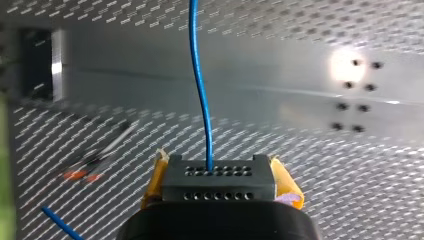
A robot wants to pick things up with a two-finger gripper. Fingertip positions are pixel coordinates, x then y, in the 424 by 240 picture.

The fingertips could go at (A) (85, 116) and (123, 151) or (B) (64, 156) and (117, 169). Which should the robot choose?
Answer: B

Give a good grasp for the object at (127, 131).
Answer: [[71, 140], [110, 186]]

